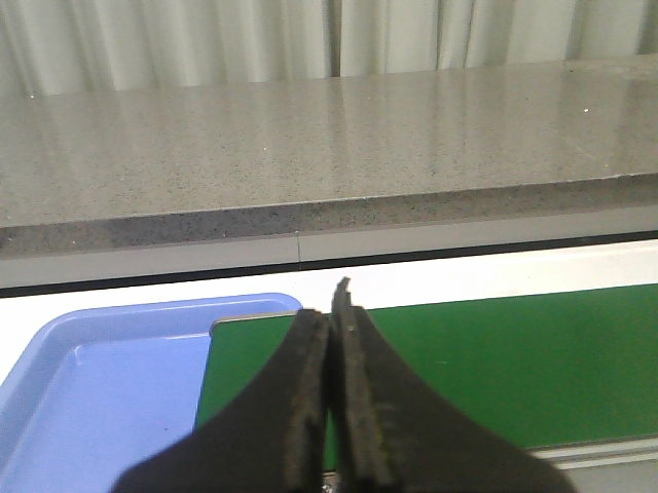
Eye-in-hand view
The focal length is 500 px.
the blue tray seen at (94, 381) z-depth (centimeters): 47.0
camera-to-green belt seen at (514, 359) distance (centimeters): 37.6
nearer the camera, the point at (245, 363) or the point at (345, 136): point at (245, 363)
estimated depth of the point at (231, 65) (centimeters): 115.3
farthest of the point at (512, 466) and the point at (117, 430): point at (117, 430)
the point at (68, 177) depth (centimeters): 68.2
the point at (12, 321) depth estimate (centimeters): 55.8
